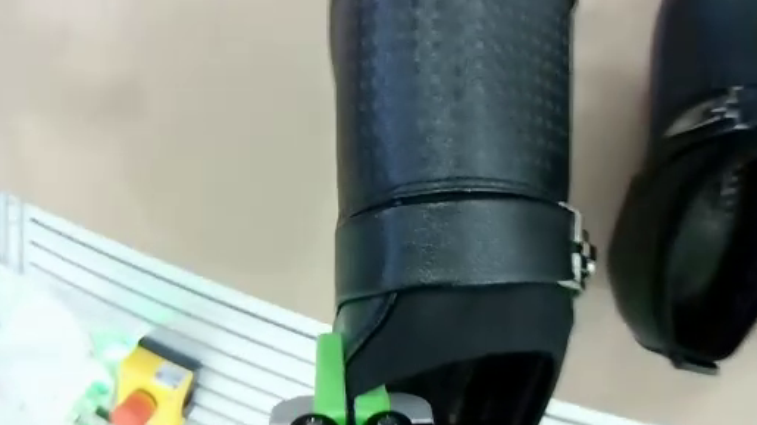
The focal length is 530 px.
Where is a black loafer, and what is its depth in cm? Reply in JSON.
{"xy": [459, 249], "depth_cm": 11.8}
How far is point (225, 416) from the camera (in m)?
0.58
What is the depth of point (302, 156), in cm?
31.4
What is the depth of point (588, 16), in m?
0.25
